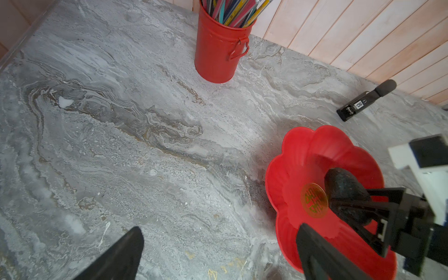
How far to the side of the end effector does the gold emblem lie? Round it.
right 18 centimeters

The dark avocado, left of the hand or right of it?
right

